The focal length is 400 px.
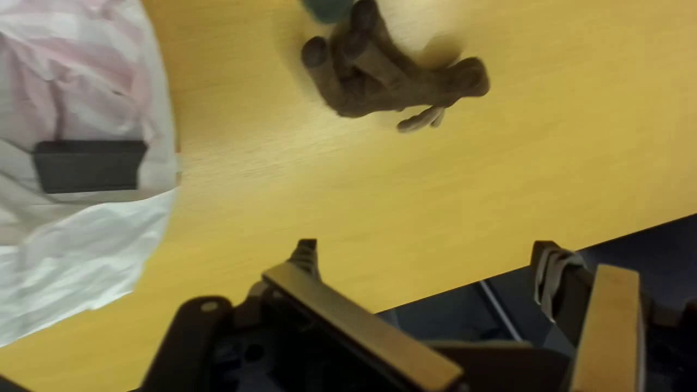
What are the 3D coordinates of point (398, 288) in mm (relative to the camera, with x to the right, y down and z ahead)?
(104, 200, 880)

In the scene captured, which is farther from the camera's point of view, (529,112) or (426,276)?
(426,276)

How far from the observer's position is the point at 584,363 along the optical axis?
0.286 ft

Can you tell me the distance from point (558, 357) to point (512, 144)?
609 mm

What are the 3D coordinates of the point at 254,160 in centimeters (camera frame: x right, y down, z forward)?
(-13.0, -5.1, 53.9)

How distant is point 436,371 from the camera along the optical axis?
2.89 inches

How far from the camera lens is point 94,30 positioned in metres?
0.37

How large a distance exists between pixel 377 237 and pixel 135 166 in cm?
41.5

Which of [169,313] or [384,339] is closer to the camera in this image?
[384,339]

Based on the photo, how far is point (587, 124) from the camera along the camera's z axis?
664 millimetres

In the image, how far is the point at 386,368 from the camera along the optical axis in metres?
0.08

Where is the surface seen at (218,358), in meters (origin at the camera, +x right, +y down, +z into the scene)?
(-0.028, 0.034, 0.084)

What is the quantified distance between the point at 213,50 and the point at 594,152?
0.66 meters

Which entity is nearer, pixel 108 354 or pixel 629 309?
pixel 629 309

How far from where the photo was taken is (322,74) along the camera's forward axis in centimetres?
41.8

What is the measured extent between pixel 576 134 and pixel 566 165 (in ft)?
0.23

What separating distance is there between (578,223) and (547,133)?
0.33 meters

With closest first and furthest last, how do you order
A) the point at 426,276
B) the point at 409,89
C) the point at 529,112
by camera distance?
the point at 409,89, the point at 529,112, the point at 426,276

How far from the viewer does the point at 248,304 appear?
11.3cm

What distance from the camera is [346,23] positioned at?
0.44 m

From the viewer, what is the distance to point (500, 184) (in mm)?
717

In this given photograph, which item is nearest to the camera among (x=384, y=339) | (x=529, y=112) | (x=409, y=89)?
(x=384, y=339)

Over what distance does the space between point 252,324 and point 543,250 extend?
11.1 cm
